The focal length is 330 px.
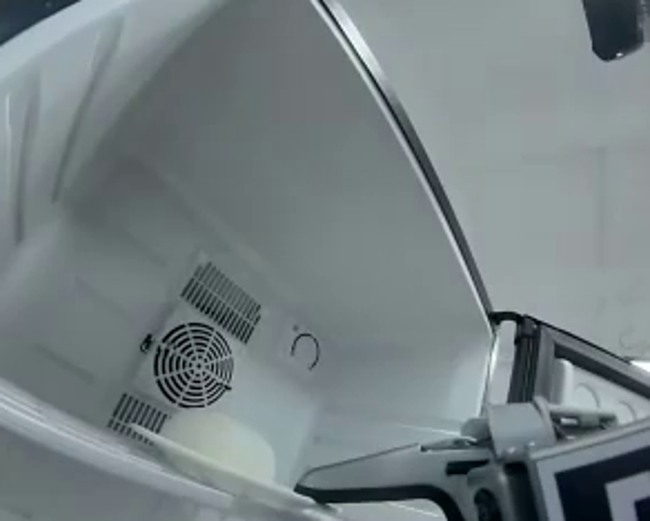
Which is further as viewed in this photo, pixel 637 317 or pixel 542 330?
pixel 637 317

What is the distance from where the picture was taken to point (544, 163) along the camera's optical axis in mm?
2480

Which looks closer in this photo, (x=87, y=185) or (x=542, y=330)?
(x=87, y=185)

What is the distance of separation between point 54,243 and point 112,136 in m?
0.091

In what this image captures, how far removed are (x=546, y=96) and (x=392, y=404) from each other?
2750mm

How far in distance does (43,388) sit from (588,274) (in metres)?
3.802

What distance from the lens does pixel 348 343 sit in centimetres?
41.9

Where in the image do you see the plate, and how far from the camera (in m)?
[230, 450], 0.190 m

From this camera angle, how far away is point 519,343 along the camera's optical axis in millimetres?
307

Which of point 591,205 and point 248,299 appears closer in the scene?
point 248,299

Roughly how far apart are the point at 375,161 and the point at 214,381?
9.46 inches

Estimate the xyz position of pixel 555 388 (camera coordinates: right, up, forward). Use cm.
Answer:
(22.4, -11.0, 26.6)

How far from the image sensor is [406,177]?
0.244m

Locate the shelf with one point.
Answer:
(7, 388)

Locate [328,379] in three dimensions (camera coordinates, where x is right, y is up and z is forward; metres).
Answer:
(0.003, -0.149, 0.408)

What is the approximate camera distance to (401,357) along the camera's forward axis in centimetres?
37.2

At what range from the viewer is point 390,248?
0.294 m

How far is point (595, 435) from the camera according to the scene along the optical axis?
0.220 feet

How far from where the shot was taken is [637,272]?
2539 millimetres
